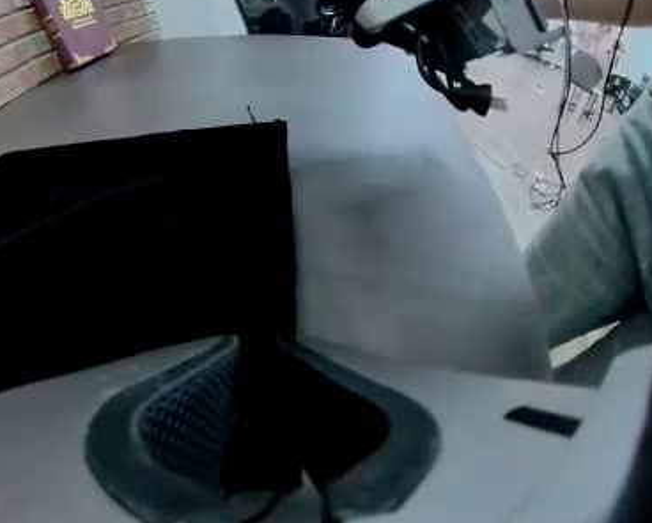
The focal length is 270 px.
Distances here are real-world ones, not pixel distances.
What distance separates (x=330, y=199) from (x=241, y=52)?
42.8 cm

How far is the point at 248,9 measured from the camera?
2.186ft

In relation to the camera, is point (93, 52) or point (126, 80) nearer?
point (126, 80)

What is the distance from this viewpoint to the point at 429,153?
0.787 ft

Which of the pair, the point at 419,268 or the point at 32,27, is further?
the point at 32,27

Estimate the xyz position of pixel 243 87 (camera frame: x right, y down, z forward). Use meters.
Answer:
(-0.098, -0.224, 0.285)

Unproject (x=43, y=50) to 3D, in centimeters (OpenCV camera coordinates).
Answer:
(-61.1, -45.2, 25.3)

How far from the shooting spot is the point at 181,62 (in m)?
0.341

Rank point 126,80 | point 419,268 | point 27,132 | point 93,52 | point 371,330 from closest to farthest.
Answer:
point 371,330 → point 419,268 → point 27,132 → point 126,80 → point 93,52

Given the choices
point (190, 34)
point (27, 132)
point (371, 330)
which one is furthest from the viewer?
point (190, 34)

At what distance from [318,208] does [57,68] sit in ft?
2.428

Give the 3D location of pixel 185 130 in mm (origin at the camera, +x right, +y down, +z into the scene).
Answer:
(-128, -120, 203)

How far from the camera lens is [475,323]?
153mm

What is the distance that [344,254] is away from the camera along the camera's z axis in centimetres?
16.5

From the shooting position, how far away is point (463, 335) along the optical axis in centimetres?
14.8

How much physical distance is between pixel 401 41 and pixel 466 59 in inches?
2.65

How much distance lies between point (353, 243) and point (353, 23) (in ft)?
0.600

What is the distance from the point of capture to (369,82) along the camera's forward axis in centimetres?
32.9

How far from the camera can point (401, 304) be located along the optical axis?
0.153 meters

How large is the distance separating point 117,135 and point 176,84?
0.489 ft

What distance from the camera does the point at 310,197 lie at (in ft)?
0.620

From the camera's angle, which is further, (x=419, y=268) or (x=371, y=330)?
(x=419, y=268)

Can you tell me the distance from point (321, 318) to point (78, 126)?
13.94 inches
